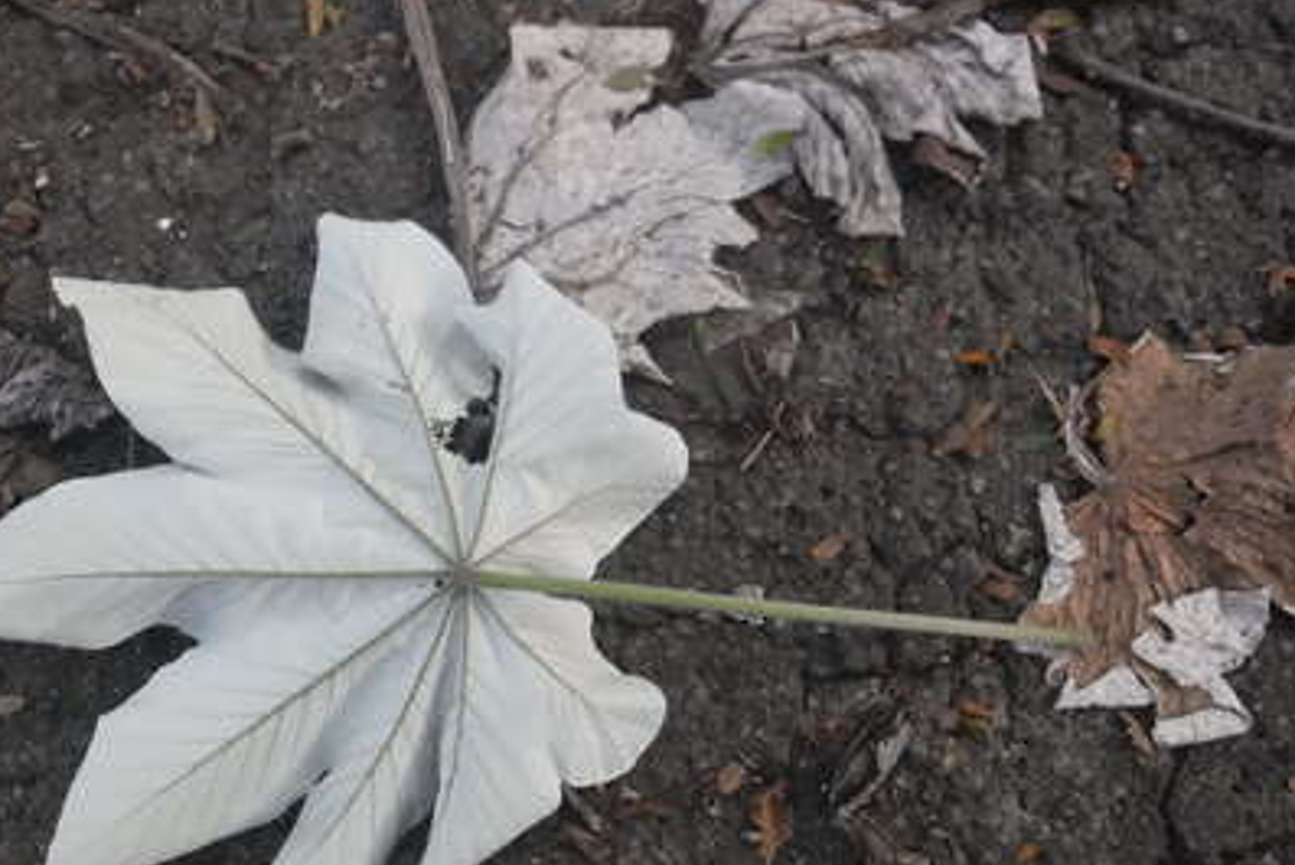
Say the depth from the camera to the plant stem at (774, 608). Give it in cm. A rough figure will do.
About 75cm from the camera.
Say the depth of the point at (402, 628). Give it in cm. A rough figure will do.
About 75cm from the camera.
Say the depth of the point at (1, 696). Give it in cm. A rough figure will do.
About 85cm from the camera.
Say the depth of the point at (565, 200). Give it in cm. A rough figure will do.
About 85cm from the camera.
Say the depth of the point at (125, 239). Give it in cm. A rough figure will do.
About 87cm from the camera.
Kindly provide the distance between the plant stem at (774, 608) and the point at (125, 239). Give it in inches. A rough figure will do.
Around 13in, point to point.
